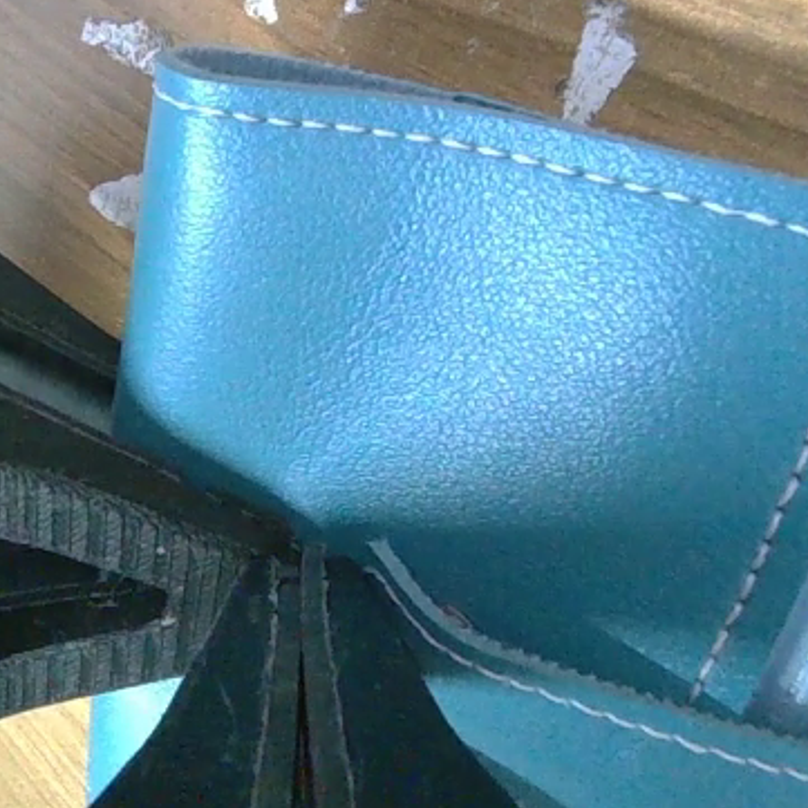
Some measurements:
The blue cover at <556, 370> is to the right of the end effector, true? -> yes
